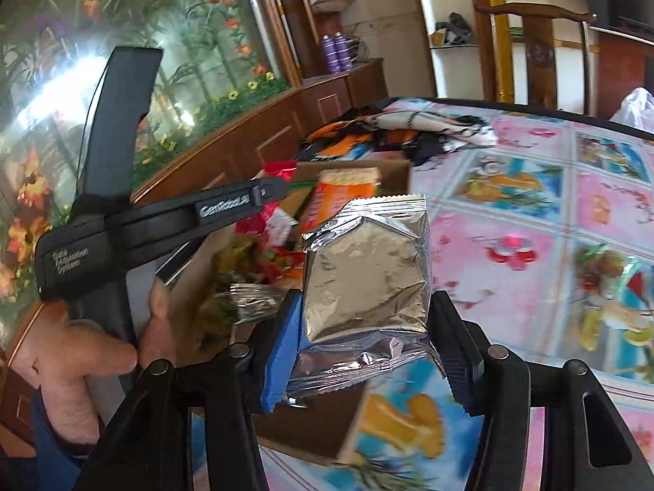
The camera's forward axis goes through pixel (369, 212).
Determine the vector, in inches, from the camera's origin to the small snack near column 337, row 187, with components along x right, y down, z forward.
(-1.0, -1.3, 10.5)

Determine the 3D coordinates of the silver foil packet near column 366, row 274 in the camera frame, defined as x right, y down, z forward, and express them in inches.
(0.0, 0.9, 4.7)

